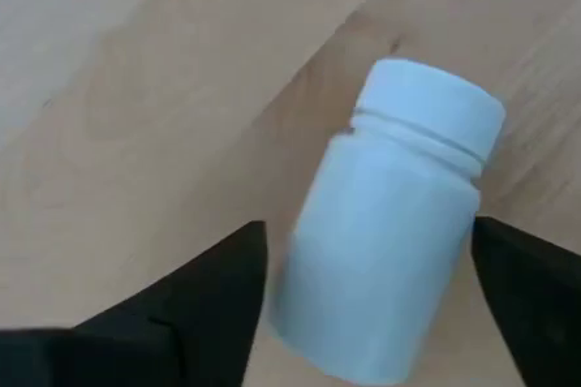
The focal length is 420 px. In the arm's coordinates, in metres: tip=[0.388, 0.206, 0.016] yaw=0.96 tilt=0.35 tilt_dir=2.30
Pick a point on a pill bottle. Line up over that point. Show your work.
Pill bottle: at (392, 226)
Where the gripper would land: (366, 231)
Gap right in the image ~ 0.003 m
Gap up in the image ~ 0.005 m
Image right, in the arm's axes = (cos(yaw), sin(yaw)) = (cos(0.96), sin(0.96)) = (0.574, 0.819)
Image up, in the arm's axes = (-sin(yaw), cos(yaw)) = (-0.819, 0.574)
Move = gap right * image right + gap up * image up = 0.003 * (0.574, 0.819) + 0.005 * (-0.819, 0.574) = (-0.002, 0.005) m
Target = tip + move = (0.388, 0.206) + (-0.002, 0.005) = (0.386, 0.211) m
Length of the move = sqrt((-0.002)**2 + 0.005**2) = 0.005 m
Lined up to begin with (within 0.02 m)? 0.005 < 0.02, so yes
